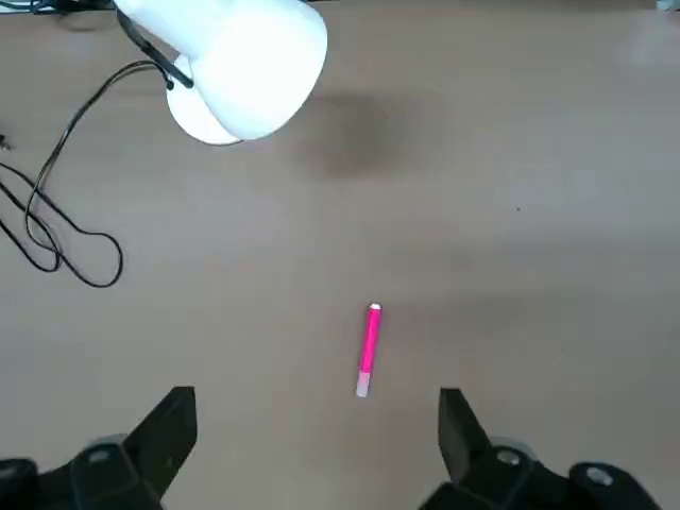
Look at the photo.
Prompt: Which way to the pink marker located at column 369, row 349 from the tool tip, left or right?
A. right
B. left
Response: A

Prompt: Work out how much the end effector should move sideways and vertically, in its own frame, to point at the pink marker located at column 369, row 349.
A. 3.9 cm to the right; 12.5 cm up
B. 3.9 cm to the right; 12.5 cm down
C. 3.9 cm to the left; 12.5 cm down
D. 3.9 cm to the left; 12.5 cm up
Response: B

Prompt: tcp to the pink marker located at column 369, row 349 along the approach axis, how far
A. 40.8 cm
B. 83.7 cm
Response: A

